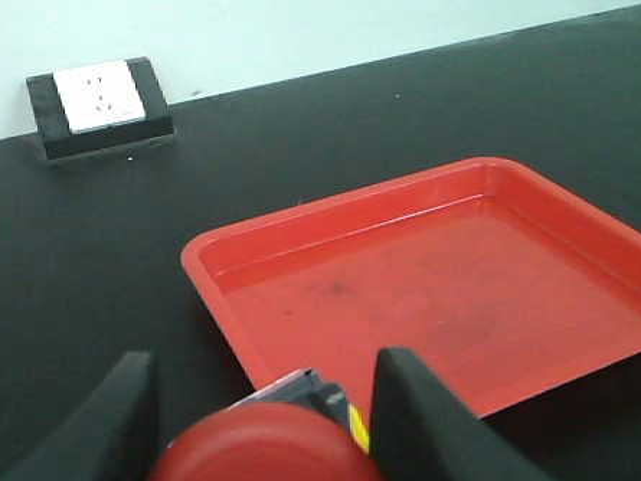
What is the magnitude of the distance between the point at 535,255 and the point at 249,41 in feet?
1.617

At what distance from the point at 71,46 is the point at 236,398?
53.0cm

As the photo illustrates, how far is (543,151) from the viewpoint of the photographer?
76.3 centimetres

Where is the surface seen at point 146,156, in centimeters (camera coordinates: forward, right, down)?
(78.4, -19.5, -9.4)

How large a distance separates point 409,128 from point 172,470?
763mm

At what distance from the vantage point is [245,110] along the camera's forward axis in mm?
882

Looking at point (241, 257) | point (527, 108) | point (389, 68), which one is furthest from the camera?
point (389, 68)

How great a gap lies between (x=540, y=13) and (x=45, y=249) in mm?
836

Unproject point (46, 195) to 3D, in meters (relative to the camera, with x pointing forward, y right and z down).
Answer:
(0.716, -0.281, -0.047)

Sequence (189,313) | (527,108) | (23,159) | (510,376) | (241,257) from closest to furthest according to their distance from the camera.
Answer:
(510,376), (189,313), (241,257), (23,159), (527,108)

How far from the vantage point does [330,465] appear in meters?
0.087

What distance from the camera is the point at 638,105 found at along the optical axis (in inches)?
33.57

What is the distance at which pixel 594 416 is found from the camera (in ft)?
1.518

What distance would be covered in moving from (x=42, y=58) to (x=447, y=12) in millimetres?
564

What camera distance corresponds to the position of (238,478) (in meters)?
0.080

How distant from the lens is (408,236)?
2.069 ft

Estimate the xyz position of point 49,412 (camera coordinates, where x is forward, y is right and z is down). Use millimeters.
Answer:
(469, -180, 115)

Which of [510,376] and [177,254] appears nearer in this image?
[510,376]

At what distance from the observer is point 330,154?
30.51 inches

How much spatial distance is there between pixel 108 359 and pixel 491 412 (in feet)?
0.873

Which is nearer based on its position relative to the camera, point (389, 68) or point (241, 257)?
point (241, 257)

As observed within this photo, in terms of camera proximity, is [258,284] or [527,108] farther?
[527,108]

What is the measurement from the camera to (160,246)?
629 millimetres
